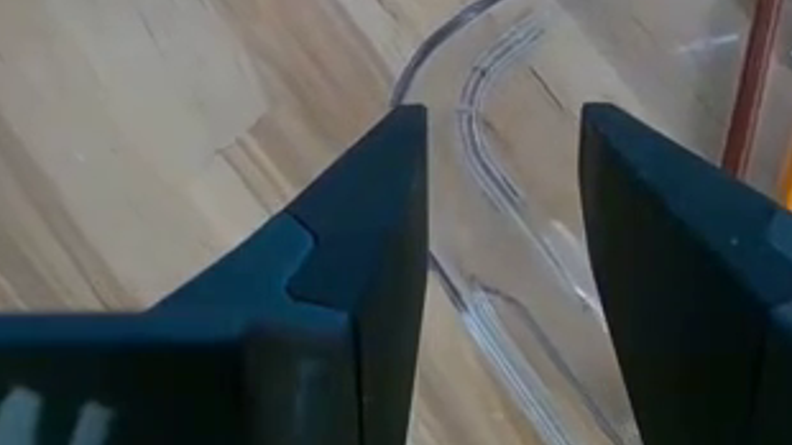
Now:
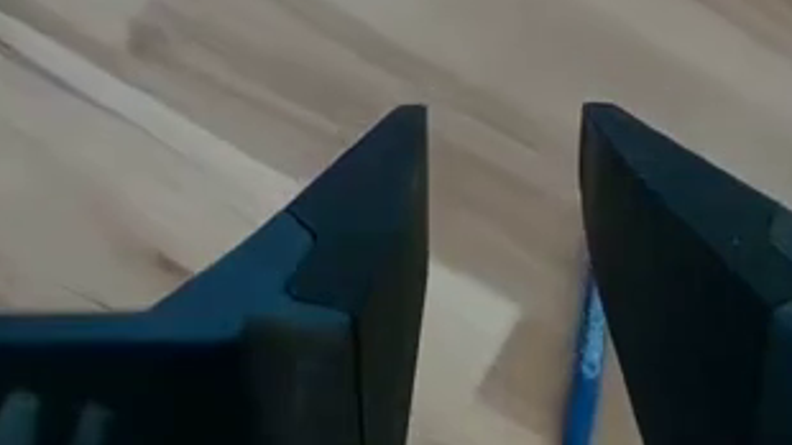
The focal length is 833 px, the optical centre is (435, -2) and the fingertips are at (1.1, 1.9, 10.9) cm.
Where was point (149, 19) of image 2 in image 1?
out of view
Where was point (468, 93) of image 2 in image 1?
[104, 274]
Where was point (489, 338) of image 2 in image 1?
out of view
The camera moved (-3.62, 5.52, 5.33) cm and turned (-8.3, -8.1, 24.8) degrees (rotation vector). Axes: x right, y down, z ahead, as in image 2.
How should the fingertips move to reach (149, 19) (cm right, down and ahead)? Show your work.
Same point in image 1: out of view, so can't triangulate
Depth ≈ 25.7 cm
Right of the camera = (x - centre x) * depth / focal length = (149 - 435) * 25.7 / 833 = -8.8 cm
Down from the camera = (y - centre y) * depth / focal length = (19 - (-2)) * 25.7 / 833 = 0.6 cm
From the fingertips = (right, down, depth) - fingertips = (-8.8, 0.6, 25.7) - (1.1, 1.9, 10.9) = (-9.9, -1.3, 14.8) cm
Would the fingertips close on that exact spot? no
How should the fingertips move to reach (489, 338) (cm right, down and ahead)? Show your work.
Same point in image 1: out of view, so can't triangulate
Depth ≈ 24.7 cm
Right of the camera = (x - centre x) * depth / focal length = (489 - 435) * 24.7 / 833 = 1.6 cm
Down from the camera = (y - centre y) * depth / focal length = (338 - (-2)) * 24.7 / 833 = 10.1 cm
From the fingertips = (right, down, depth) - fingertips = (1.6, 10.1, 24.7) - (1.1, 1.9, 10.9) = (0.5, 8.2, 13.8) cm
Would the fingertips close on that exact spot? no
